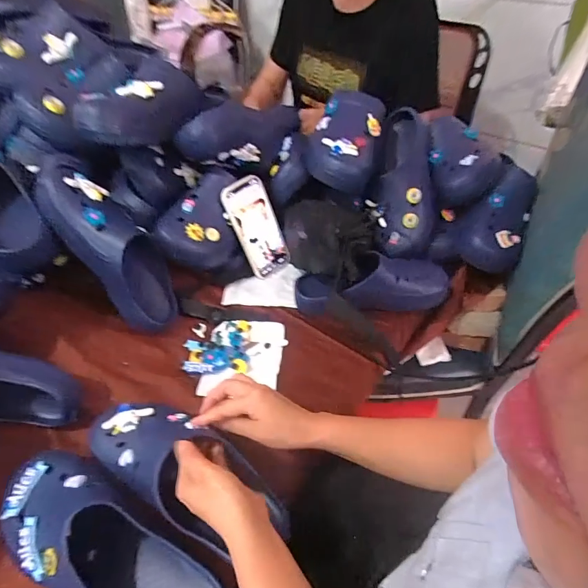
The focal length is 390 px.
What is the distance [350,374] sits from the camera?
59.9 centimetres

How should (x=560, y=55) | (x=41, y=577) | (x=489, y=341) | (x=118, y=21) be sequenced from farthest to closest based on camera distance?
(x=118, y=21) > (x=560, y=55) > (x=489, y=341) > (x=41, y=577)

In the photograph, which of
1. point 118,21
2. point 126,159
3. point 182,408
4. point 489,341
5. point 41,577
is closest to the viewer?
point 41,577

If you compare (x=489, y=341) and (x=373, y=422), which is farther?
(x=489, y=341)

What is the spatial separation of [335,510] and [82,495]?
1.041ft

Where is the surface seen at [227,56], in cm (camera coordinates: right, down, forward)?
(-28.0, -101.0, 192.5)

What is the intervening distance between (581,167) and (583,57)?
0.486 metres

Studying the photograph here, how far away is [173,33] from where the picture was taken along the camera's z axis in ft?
6.866

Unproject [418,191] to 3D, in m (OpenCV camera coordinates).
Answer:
(0.221, -0.171, 0.707)

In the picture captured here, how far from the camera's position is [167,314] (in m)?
0.648

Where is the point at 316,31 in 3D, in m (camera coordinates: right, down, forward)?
(0.067, -0.678, 1.162)

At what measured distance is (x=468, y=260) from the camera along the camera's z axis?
70.5cm

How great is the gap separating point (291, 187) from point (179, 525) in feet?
1.852

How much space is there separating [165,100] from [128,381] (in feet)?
1.401

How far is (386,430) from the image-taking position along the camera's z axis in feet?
1.456

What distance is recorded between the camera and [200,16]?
2064mm

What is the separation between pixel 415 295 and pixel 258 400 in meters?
0.355

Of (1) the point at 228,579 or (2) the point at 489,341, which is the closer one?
(1) the point at 228,579

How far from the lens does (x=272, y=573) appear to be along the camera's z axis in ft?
1.098

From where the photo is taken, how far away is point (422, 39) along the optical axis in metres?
1.291

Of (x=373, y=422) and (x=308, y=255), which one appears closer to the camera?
(x=373, y=422)

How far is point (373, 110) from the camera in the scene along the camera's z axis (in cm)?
73.7

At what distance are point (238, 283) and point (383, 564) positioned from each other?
513 millimetres
